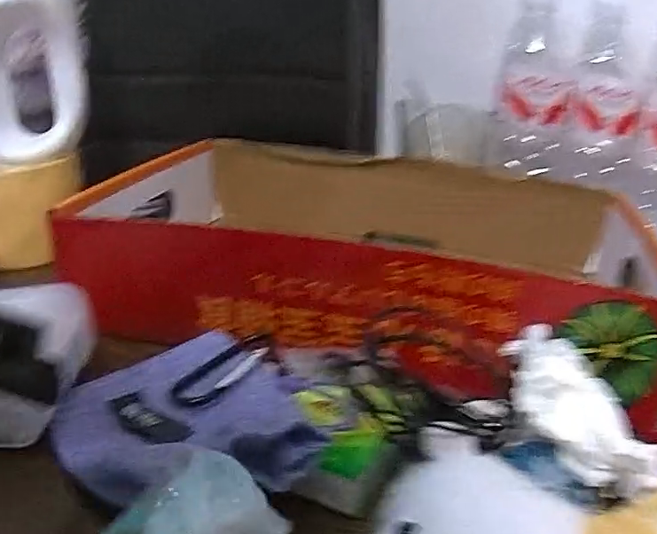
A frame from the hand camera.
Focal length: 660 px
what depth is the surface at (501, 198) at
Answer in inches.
20 inches.

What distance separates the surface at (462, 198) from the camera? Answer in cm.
51 centimeters, roughly.

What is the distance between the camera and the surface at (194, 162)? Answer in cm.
Somewhere near 51 centimeters.

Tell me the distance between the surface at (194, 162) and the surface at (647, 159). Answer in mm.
Close to 383 millimeters.

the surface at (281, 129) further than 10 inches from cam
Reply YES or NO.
YES

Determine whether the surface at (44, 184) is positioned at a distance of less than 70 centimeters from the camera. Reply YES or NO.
YES

